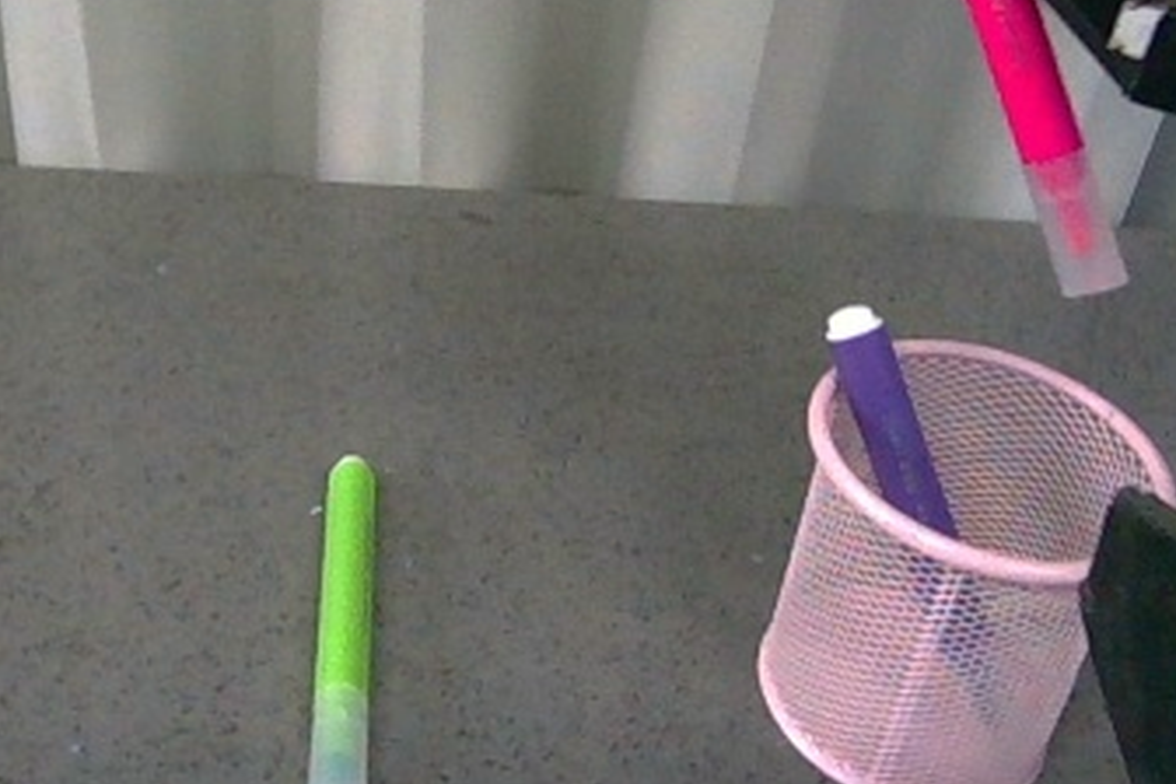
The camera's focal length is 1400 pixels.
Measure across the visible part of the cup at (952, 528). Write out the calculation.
True span ~ 12.7 cm
Edges: (831, 775), (1034, 364)
Apparent span = sqrt((1034 - 831)**2 + (775 - 364)**2) = 458 px
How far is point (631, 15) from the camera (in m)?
0.645
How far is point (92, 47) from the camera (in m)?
0.620
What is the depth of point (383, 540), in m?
0.459
